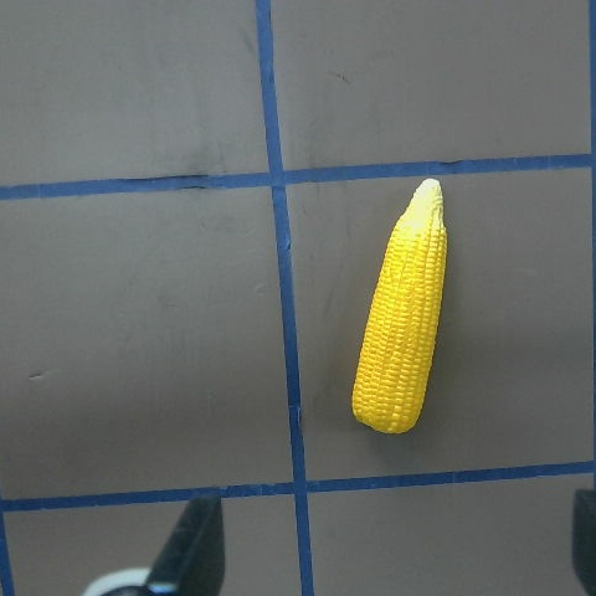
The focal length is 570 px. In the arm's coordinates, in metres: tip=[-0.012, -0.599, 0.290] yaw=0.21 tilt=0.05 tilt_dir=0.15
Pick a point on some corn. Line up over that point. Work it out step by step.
Corn: pixel (396, 356)
Going straight down, the gripper lands at: (347, 336)
Error right in the image ≈ 0.032 m
Error up in the image ≈ -0.007 m
Image right, in the arm's axes = (cos(yaw), sin(yaw)) = (cos(0.21), sin(0.21)) = (0.978, 0.208)
Image up, in the arm's axes = (-sin(yaw), cos(yaw)) = (-0.208, 0.978)
Move = error right · image right + error up · image up = 0.032 · (0.978, 0.208) + (-0.007) · (-0.208, 0.978) = (0.033, 0.000) m
New position = tip + move = (-0.012, -0.599) + (0.033, 0.000) = (0.021, -0.599) m
Length of the move = √(0.033² + 0.000²) = 0.033 m
Lined up before moving (within 0.02 m)? 0.033 ≥ 0.02, so no
